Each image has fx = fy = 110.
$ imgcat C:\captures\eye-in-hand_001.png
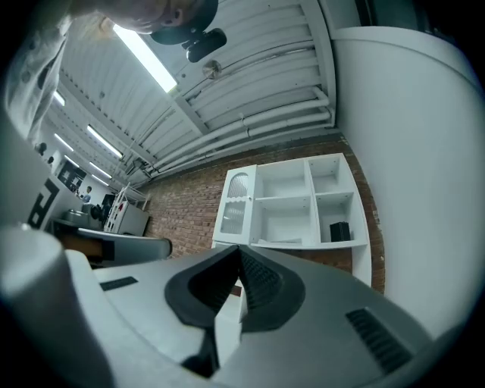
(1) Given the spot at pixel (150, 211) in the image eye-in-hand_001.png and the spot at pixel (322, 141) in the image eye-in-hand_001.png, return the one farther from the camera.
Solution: Farther: the spot at pixel (150, 211) in the image eye-in-hand_001.png
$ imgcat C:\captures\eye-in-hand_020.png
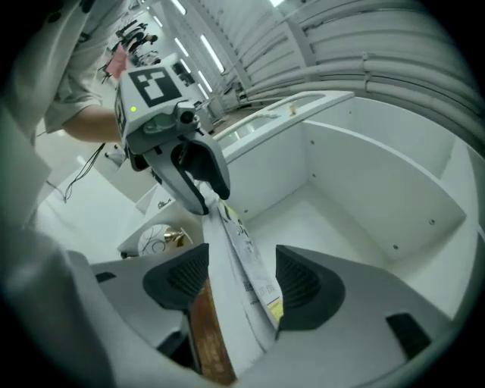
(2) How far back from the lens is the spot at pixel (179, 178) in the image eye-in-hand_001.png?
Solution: Approximately 7.6 feet.
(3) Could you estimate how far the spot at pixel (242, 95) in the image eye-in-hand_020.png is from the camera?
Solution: Roughly 7.9 feet.
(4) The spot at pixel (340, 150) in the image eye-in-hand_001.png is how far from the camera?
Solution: It's roughly 3.3 feet from the lens.
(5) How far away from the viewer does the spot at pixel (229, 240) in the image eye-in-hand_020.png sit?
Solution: 0.5 feet.
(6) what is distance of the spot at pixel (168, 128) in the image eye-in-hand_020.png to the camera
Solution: 0.4 feet, roughly.
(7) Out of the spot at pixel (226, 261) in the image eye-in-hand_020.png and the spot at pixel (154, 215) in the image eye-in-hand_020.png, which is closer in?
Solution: The spot at pixel (226, 261) in the image eye-in-hand_020.png is nearer the lens.
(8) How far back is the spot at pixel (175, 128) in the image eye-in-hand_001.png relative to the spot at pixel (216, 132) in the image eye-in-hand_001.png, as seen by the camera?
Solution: Close to 1.4 feet.
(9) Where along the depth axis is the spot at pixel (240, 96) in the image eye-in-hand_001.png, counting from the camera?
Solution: 4.3 feet from the camera.
